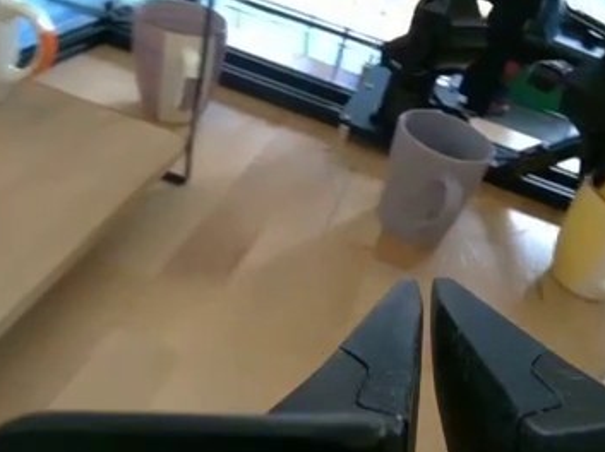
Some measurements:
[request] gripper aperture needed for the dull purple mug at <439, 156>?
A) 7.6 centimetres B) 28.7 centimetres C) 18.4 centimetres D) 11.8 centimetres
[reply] A
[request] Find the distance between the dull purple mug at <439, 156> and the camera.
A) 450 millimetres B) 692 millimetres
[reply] A
